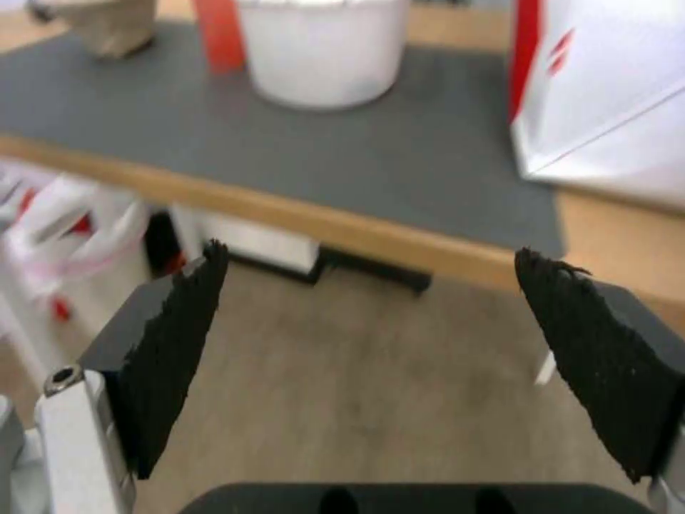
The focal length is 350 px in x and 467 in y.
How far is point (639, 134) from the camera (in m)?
0.26
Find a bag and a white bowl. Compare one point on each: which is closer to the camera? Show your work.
Bag: at (606, 93), depth ≈ 25.8 cm
White bowl: at (325, 50), depth ≈ 36.1 cm
Depths: 25.8 < 36.1
Answer: bag
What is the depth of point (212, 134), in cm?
37.5
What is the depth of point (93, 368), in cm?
7.0
